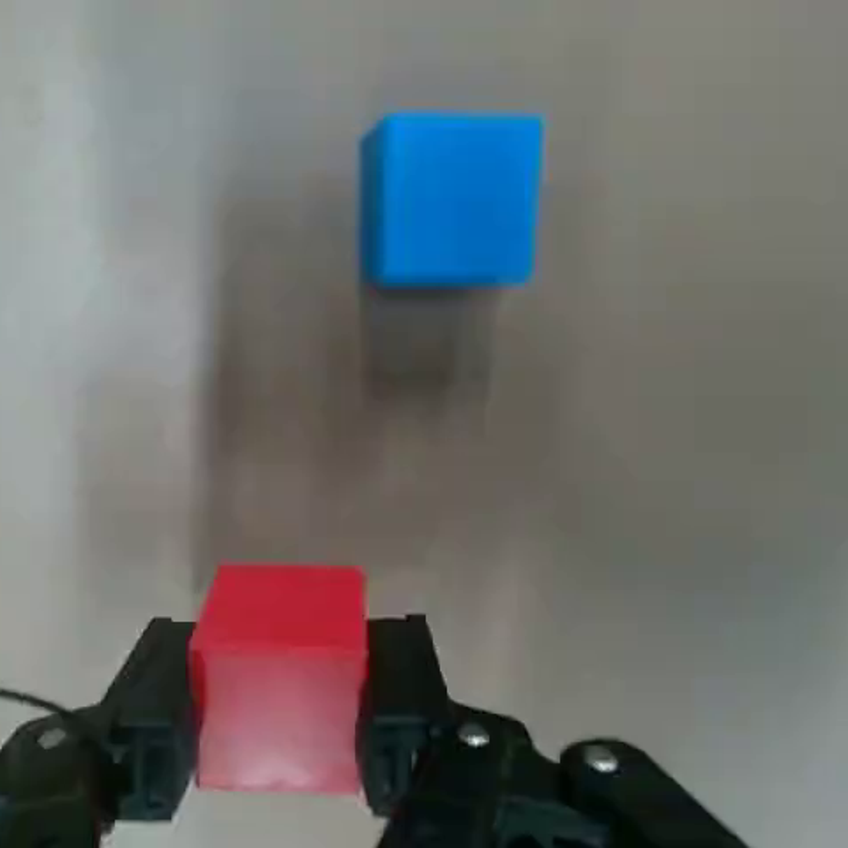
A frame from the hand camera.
To drag the red magnetic block at (280,693) across to the blue block at (451,198), does it go up or down in the image? Answer: Up.
Determine whether the red magnetic block at (280,693) must move left or right to become horizontally centred in the image. Answer: Right.
Looking at this image, is the red magnetic block at (280,693) too wide for a gripper whose fingers open to 2 cm? True or false? Answer: True.
Left or right: which way does the red magnetic block at (280,693) travel to reach the blue block at (451,198) in this shot? Answer: Right.
